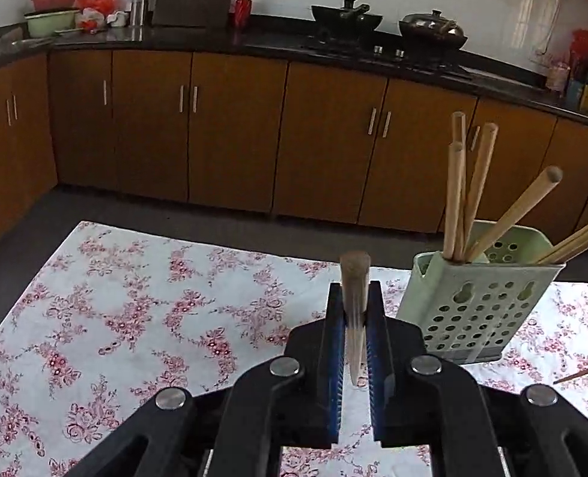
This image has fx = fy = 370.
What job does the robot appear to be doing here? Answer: It seems to be moving wooden sticks into or out of a pale green holder.
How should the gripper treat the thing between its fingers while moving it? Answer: Grip it firmly and keep it upright.
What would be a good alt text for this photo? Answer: A black robot gripper holds a wooden stick above a floral tablecloth in a kitchen.
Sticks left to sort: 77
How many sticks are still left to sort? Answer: 77 sticks
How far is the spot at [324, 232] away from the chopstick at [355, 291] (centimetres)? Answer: 152 centimetres
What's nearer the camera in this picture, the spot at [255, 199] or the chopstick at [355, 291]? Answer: the chopstick at [355, 291]
